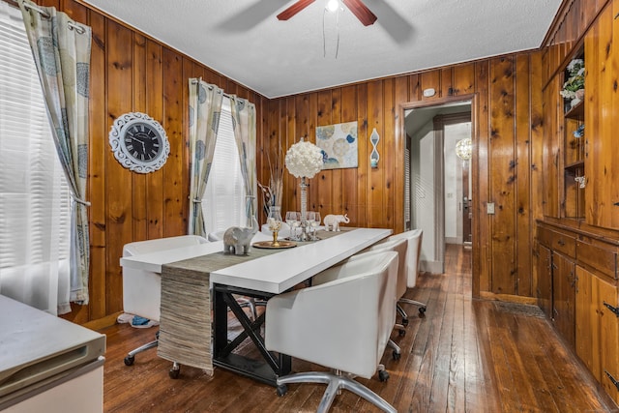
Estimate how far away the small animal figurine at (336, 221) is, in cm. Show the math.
Endpoints: (323, 221), (350, 221)
Physical span ≈ 27.5 cm
Span in pixels = 350 − 323 = 27 px
Focal length ≈ 300 px
Distance = focal length × physical span ÷ span in pixels = 300 × 27.5 ÷ 27 = 305.6 cm
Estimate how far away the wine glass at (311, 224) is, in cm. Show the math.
Endpoints: (312, 211), (310, 240)
Physical span ≈ 24.1 cm
Span in pixels = √((312 − 310)² + (240 − 211)²) = 29 px
Distance = focal length × physical span ÷ span in pixels = 300 × 24.1 ÷ 29 = 249.3 cm
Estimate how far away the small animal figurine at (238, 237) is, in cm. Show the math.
Endpoints: (255, 218), (225, 253)
Physical span ≈ 28.2 cm
Span in pixels = √((255 − 225)² + (253 − 218)²) = 46 px
Distance = focal length × physical span ÷ span in pixels = 300 × 28.2 ÷ 46 = 183.9 cm
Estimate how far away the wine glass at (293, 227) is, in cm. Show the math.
Endpoints: (292, 211), (292, 240)
Physical span ≈ 24.0 cm
Span in pixels = 240 − 211 = 29 px
Distance = focal length × physical span ÷ span in pixels = 300 × 24.0 ÷ 29 = 248.3 cm
